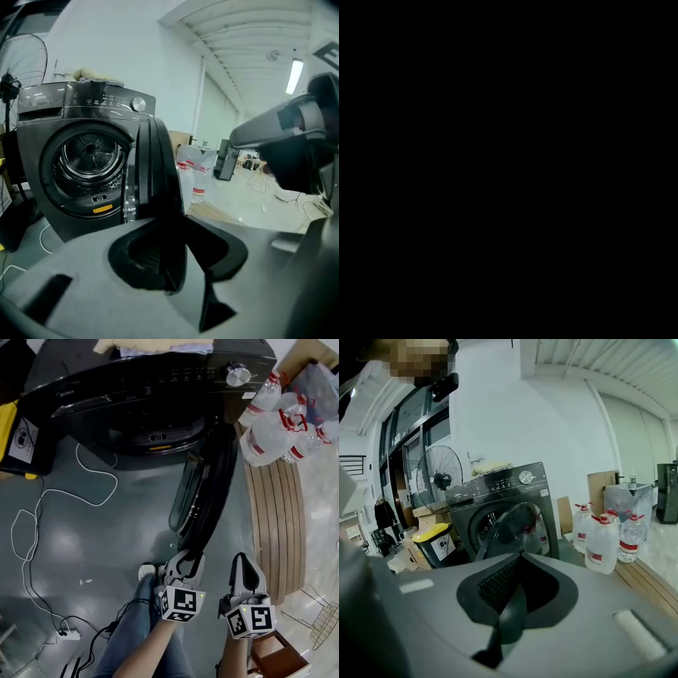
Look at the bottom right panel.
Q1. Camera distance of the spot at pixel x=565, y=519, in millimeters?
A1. Roughly 1183 millimeters

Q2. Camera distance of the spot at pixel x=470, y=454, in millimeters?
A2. Roughly 1208 millimeters

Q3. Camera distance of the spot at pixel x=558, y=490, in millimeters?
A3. Roughly 1160 millimeters

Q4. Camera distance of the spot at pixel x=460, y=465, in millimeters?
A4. Roughly 1251 millimeters

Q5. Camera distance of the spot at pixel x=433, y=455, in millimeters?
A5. Roughly 1602 millimeters

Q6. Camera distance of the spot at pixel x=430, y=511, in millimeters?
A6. Roughly 1271 millimeters

